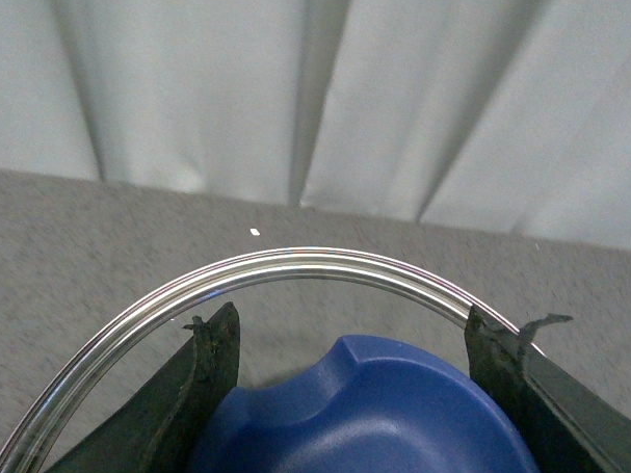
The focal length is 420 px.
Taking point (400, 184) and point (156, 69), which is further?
point (400, 184)

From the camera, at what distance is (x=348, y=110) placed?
32.4cm

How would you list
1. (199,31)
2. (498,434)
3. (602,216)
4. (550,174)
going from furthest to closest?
1. (602,216)
2. (550,174)
3. (199,31)
4. (498,434)

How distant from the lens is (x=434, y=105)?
345 millimetres

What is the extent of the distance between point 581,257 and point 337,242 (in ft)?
0.859

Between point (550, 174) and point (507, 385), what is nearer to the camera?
point (507, 385)

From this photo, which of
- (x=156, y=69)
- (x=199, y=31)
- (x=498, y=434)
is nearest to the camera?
(x=498, y=434)

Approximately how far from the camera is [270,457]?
73 millimetres

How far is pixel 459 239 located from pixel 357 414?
1.222 ft

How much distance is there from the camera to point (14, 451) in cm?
10.2

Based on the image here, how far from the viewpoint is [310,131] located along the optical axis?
36.1cm

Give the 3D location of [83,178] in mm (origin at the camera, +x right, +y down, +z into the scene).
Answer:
(-224, -56, 395)

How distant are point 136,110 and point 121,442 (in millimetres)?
352

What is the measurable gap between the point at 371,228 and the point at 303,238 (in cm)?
7.3

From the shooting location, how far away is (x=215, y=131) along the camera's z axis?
0.354m

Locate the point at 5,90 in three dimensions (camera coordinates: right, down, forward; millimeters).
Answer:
(-251, -118, 332)

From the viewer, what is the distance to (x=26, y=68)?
0.319 meters

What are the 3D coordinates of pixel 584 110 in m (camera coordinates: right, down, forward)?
(0.210, -0.098, 0.326)

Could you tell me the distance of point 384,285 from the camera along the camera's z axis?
0.471 feet

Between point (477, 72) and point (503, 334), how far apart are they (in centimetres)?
29.5

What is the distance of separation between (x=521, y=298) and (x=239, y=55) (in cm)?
31.6

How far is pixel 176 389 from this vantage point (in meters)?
0.071
